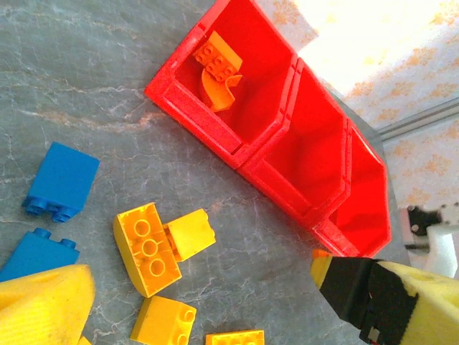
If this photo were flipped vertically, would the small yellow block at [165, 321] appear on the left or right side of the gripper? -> left
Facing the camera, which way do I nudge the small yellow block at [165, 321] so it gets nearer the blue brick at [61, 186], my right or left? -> right
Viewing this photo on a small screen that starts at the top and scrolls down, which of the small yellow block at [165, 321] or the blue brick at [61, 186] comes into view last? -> the small yellow block
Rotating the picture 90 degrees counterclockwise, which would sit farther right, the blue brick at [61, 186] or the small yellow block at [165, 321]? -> the small yellow block
